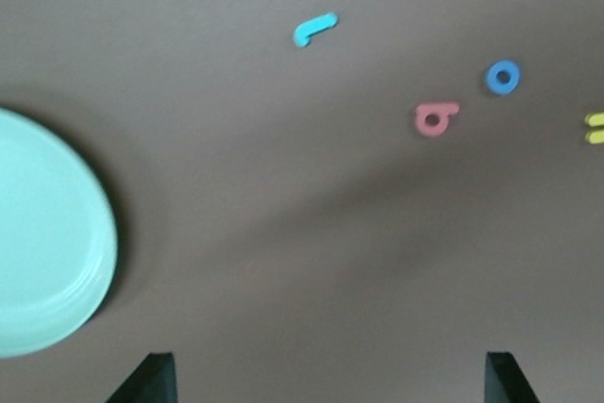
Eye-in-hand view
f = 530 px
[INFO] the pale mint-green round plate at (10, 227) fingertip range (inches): 14.0
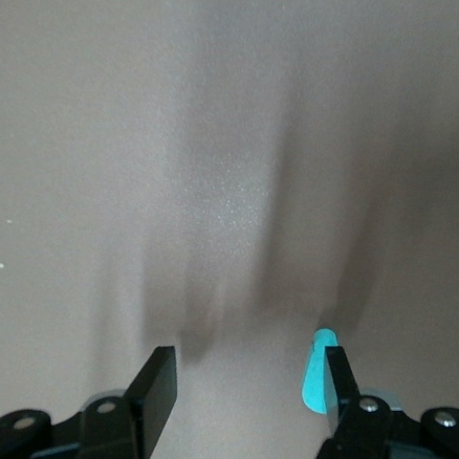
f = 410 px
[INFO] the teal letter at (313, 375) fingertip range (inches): 1.0
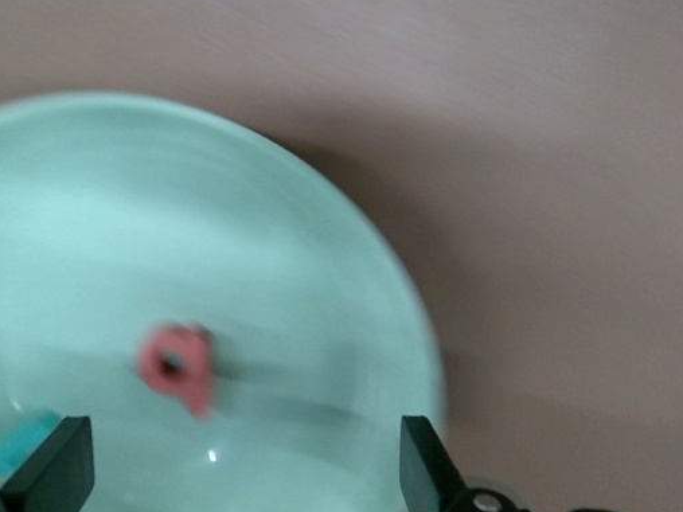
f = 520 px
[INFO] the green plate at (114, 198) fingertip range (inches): 3.4
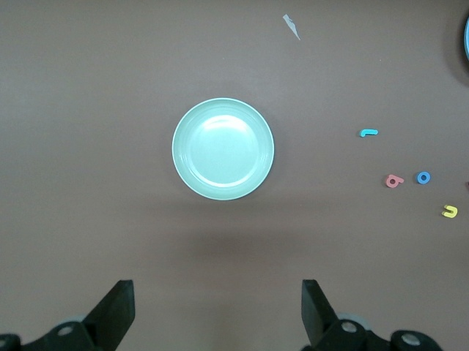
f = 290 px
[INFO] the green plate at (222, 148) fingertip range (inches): 16.7
